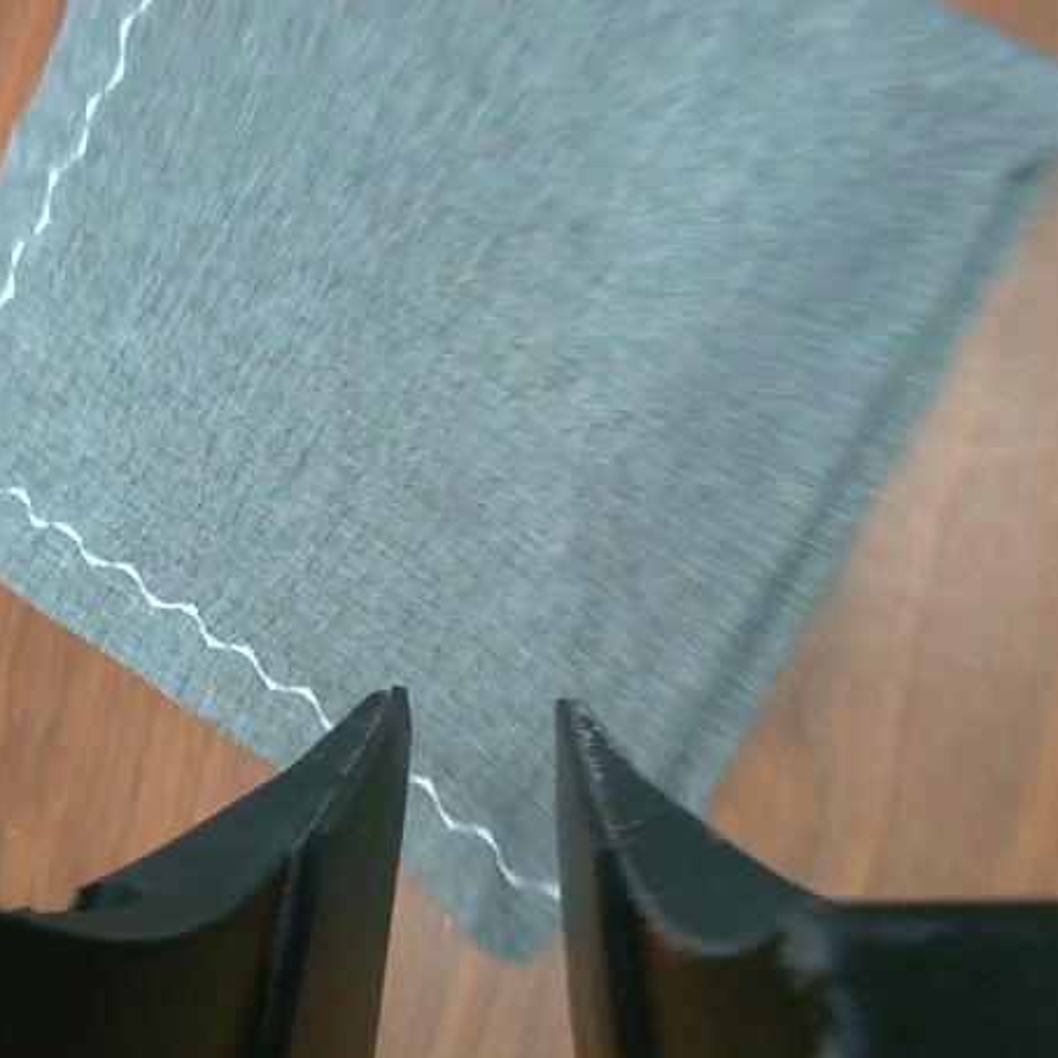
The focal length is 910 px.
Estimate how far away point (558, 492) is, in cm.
23.7
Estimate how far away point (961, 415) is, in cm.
22.4
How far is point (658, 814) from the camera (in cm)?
9.4
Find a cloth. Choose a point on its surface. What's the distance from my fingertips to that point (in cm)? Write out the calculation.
Where the fingertips would meet: at (479, 717), depth ~ 14.8 cm
Cloth: at (476, 355), depth ~ 24.1 cm
Forward = object depth - fingertip depth = 24.1 - 14.8 = 9.3 cm
Right of the fingertips ~ -0.6 cm
Down from the fingertips ~ -8.0 cm
Distance = sqrt(forward**2 + right**2 + down**2) = sqrt(9.3**2 + (-0.6)**2 + (-8.0)**2) = 12.3 cm
